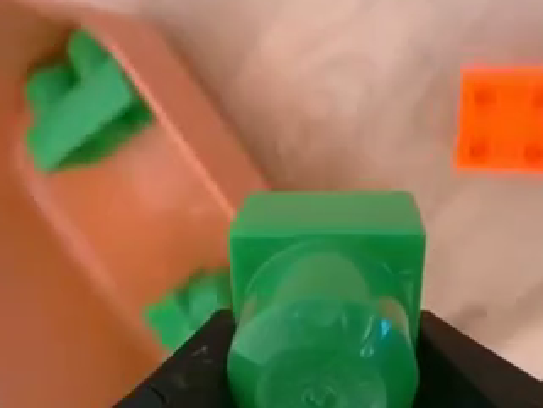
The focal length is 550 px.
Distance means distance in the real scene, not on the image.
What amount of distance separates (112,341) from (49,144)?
0.113 m

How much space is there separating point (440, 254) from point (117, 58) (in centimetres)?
13.9

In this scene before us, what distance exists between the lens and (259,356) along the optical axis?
70mm

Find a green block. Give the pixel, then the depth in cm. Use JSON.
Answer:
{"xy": [325, 336], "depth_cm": 6.8}

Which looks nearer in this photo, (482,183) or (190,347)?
(190,347)

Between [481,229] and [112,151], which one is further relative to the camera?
[112,151]

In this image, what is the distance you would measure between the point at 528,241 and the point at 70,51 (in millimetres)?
187

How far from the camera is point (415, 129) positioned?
204 mm

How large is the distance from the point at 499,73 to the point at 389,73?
0.142ft

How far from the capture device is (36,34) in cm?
21.0

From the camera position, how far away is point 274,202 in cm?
10.3

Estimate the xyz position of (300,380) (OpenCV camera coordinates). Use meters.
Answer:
(0.004, 0.023, 0.069)

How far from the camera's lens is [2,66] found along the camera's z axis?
0.738 ft

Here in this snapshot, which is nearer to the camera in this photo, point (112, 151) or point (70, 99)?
point (70, 99)

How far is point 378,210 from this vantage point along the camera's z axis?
0.096 meters

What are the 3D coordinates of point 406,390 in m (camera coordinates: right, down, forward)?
(0.018, 0.025, 0.072)

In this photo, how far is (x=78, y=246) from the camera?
290 millimetres

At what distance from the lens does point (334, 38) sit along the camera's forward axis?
0.676ft
